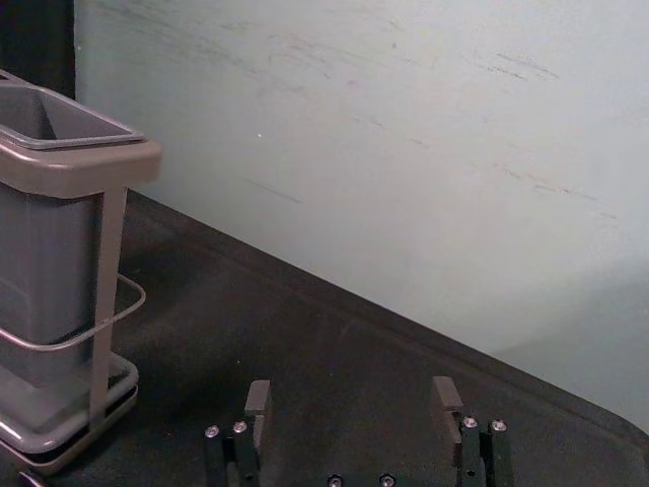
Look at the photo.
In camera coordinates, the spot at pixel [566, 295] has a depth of 25.7 in.
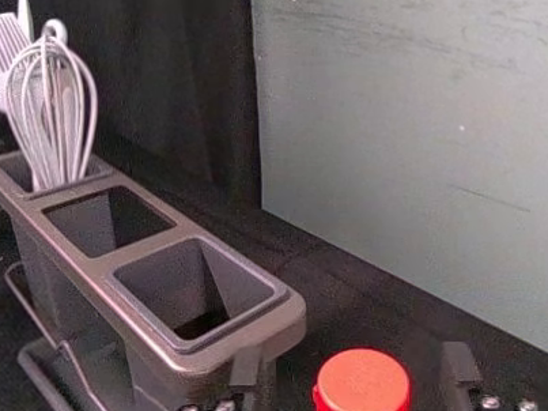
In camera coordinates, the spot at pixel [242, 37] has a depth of 35.6 in.
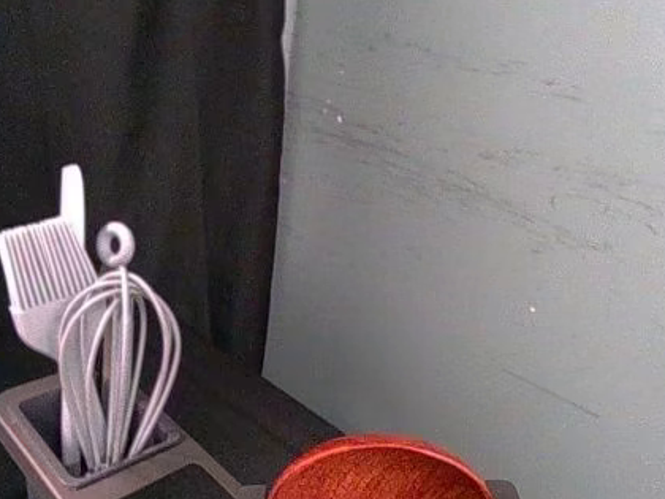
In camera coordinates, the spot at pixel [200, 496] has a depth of 9.6 in.
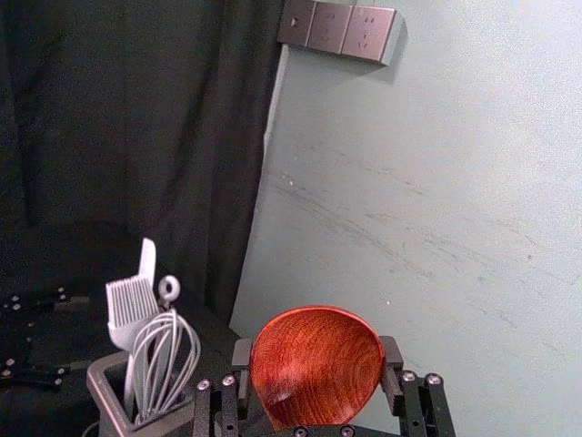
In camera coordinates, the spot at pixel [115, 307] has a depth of 9.9 in.
